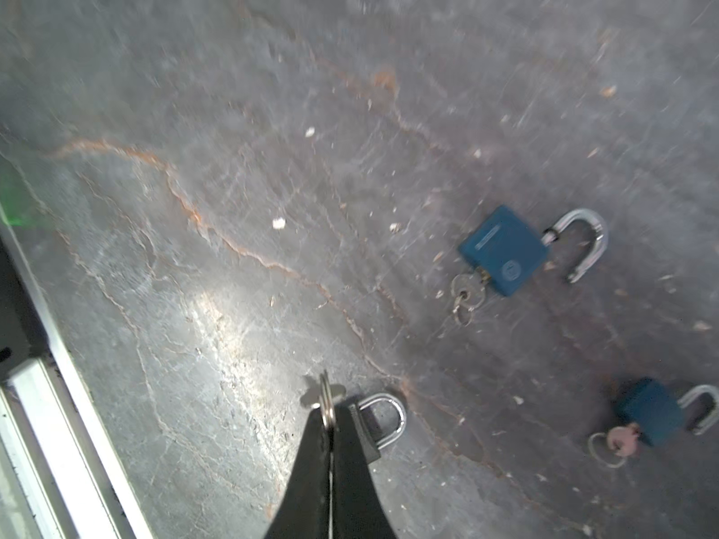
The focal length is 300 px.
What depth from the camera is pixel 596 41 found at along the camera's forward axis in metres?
0.206

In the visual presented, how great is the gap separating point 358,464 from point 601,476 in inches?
7.47

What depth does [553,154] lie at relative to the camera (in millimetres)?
200

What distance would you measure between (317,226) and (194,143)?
0.323 feet

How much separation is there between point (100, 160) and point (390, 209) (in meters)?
0.196

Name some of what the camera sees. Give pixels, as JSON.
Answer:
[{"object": "small silver key", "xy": [325, 396]}]

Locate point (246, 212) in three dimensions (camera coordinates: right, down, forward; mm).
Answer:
(-74, -35, 187)

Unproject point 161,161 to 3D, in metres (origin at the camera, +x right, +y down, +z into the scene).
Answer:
(-0.132, -0.068, 0.187)

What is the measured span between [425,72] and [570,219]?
12.4 cm

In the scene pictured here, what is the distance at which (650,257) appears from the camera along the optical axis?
0.198 metres

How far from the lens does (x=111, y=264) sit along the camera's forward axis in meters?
0.180

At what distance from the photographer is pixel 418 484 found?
181 millimetres

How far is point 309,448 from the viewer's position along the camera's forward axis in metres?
0.075

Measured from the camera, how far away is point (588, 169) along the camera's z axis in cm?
20.0

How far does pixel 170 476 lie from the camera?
17.4cm
